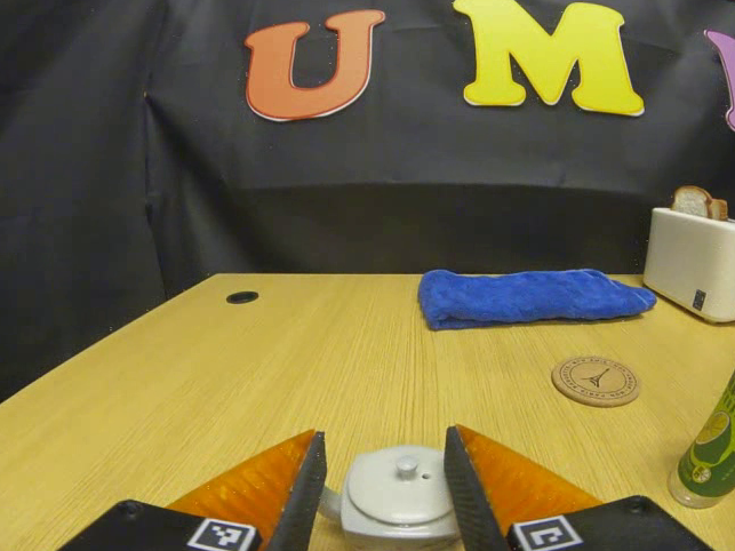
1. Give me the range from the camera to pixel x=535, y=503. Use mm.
78
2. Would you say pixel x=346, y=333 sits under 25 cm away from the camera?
no
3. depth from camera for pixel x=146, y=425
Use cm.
24.4
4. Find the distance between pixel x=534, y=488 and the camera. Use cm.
8.6
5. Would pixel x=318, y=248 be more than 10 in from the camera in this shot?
yes
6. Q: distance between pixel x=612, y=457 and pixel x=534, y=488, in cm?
16.4
